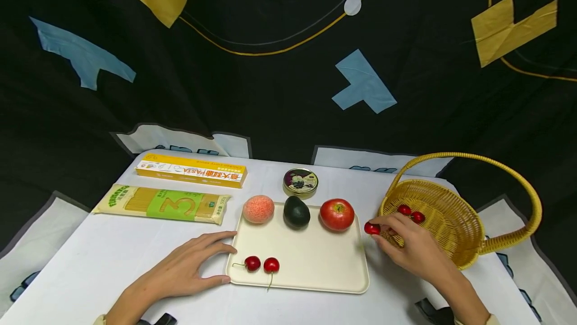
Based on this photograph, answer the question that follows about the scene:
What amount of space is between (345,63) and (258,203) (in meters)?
0.376

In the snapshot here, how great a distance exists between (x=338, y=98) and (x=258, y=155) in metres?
0.320

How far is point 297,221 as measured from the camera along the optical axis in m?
0.517

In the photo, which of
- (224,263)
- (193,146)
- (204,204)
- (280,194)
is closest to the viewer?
(224,263)

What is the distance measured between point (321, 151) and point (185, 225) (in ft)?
1.365

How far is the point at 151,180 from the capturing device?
0.570 m

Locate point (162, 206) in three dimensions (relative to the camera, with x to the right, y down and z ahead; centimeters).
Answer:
(-31.0, 11.6, 51.6)

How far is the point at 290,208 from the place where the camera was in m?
0.525

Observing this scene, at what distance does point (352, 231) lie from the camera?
54.1 cm

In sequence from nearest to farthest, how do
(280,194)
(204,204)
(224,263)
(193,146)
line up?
(224,263) < (204,204) < (280,194) < (193,146)

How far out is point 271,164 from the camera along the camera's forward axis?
710mm

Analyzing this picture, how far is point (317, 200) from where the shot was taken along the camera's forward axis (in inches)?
24.76

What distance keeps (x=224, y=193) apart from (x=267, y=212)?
0.146 metres

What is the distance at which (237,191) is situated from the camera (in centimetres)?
59.6

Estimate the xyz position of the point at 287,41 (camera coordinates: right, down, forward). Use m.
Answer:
(-0.013, -0.244, 0.399)

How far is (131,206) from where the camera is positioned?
507 millimetres

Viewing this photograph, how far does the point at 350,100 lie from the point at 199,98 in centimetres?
34.4

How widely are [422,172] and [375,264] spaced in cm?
39.2

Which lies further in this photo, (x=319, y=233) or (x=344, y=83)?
(x=319, y=233)

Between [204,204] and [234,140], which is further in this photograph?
[234,140]

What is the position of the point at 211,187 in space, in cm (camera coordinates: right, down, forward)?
(-22.0, 7.7, 58.0)

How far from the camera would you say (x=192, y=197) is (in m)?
0.545

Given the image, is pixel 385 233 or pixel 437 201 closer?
pixel 385 233
